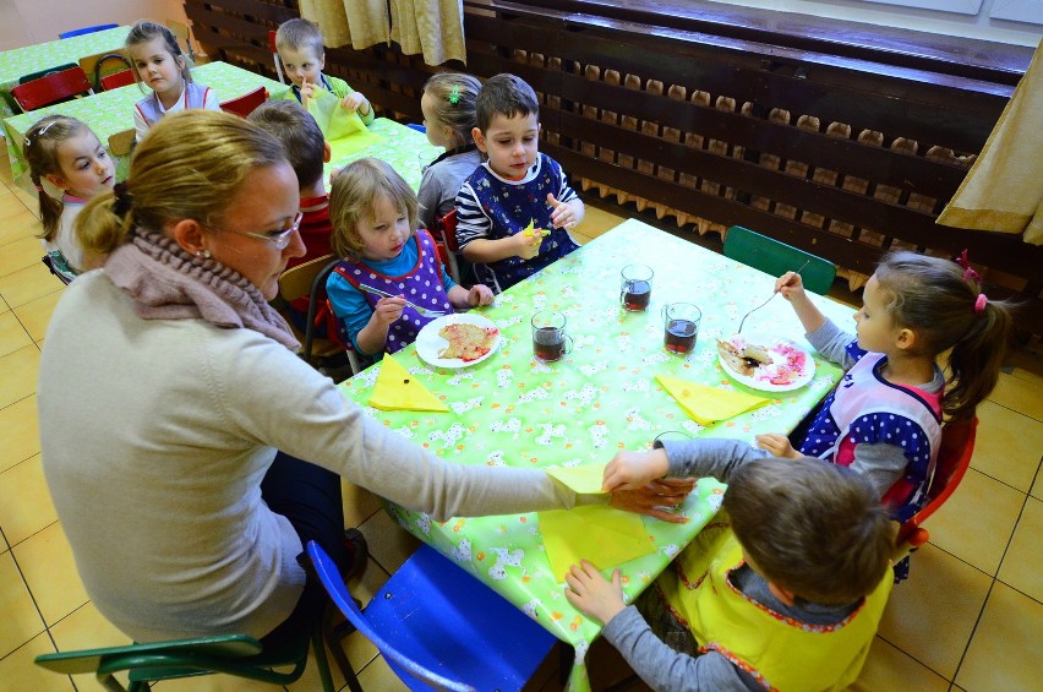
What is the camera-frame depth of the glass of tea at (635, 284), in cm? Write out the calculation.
Edge pixels: (637, 263), (637, 311)
True size across the view ≈ 14.0 cm
Apparent size = 311 − 263 = 48 px
Focal length ≈ 610 px
Distance = focal length × true size ÷ apparent size = 610 × 14.0 ÷ 48 = 177.9 cm
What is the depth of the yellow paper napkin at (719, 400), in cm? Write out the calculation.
Edge pixels: (656, 379), (767, 403)
True size across the view ≈ 27.4 cm
Apparent size = √((767 − 656)² + (403 − 379)²) = 114 px
Distance = focal length × true size ÷ apparent size = 610 × 27.4 ÷ 114 = 146.6 cm
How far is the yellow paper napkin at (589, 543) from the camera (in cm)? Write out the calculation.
Edge pixels: (544, 549), (644, 524)
True size across the view ≈ 20.4 cm
Apparent size = √((644 − 544)² + (549 − 524)²) = 103 px
Distance = focal length × true size ÷ apparent size = 610 × 20.4 ÷ 103 = 120.8 cm
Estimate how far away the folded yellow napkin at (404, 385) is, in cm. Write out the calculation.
Edge pixels: (384, 356), (446, 412)
True size across the view ≈ 21.0 cm
Apparent size = √((446 − 384)² + (412 − 356)²) = 84 px
Distance = focal length × true size ÷ apparent size = 610 × 21.0 ÷ 84 = 152.5 cm
